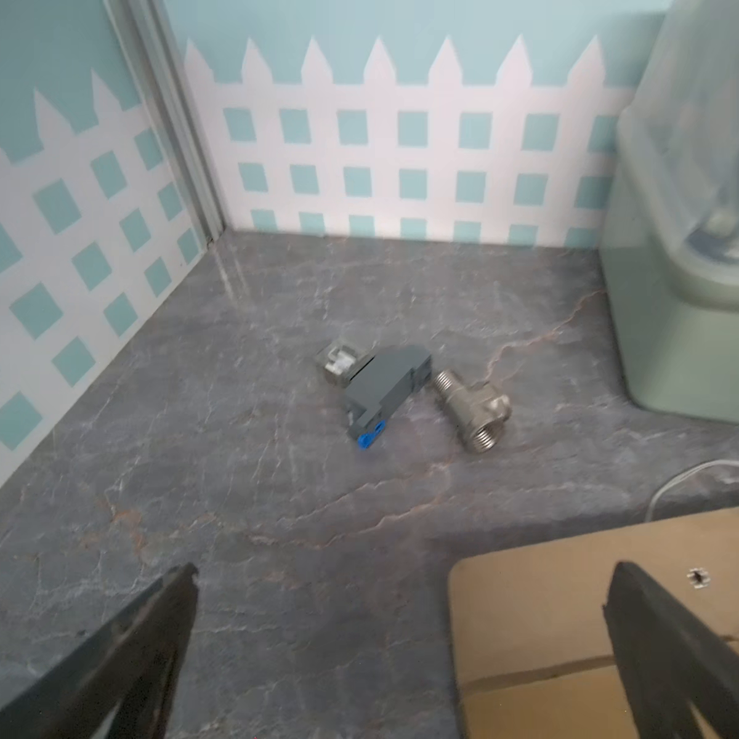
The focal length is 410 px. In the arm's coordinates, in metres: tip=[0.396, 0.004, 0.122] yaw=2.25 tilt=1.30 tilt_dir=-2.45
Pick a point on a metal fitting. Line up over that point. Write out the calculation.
Metal fitting: pixel (475, 410)
Spot straight below the gripper: (412, 698)
Gap right in the image ≈ 0.041 m
Gap up in the image ≈ 0.127 m
Image right, in the arm's axes = (cos(yaw), sin(yaw)) = (cos(2.25), sin(2.25)) = (-0.628, 0.778)
Image up, in the arm's axes = (-sin(yaw), cos(yaw)) = (-0.778, -0.628)
Move = gap right × image right + gap up × image up = 0.041 × (-0.628, 0.778) + 0.127 × (-0.778, -0.628) = (-0.125, -0.048) m
New position = tip + move = (0.396, 0.004) + (-0.125, -0.048) = (0.271, -0.044) m
Distance to move = √((-0.125)² + (-0.048)²) = 0.134 m
Already lined up (within 0.02 m)? 0.134 ≥ 0.02, so no
